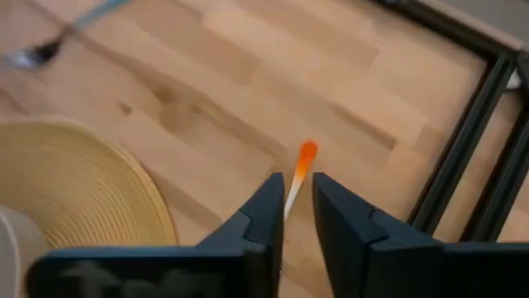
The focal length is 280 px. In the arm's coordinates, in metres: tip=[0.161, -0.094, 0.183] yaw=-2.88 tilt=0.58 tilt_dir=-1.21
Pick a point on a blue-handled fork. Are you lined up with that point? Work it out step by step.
Blue-handled fork: pixel (28, 58)
Going straight down, the gripper lands at: (299, 196)
Error right in the picture ≈ -0.330 m
Error up in the picture ≈ 0.163 m
Picture right, in the arm's axes = (cos(yaw), sin(yaw)) = (cos(-2.88), sin(-2.88)) = (-0.966, -0.259)
Picture up, in the arm's axes = (-sin(yaw), cos(yaw)) = (0.259, -0.966)
Move = error right × picture right + error up × picture up = -0.330 × (-0.966, -0.259) + 0.163 × (0.259, -0.966) = (0.361, -0.072) m
Goal = tip + move = (0.161, -0.094) + (0.361, -0.072) = (0.522, -0.166) m
Distance to move = √(0.361² + (-0.072)²) = 0.368 m
Lined up (within 0.02 m)? 0.368 ≥ 0.02, so no
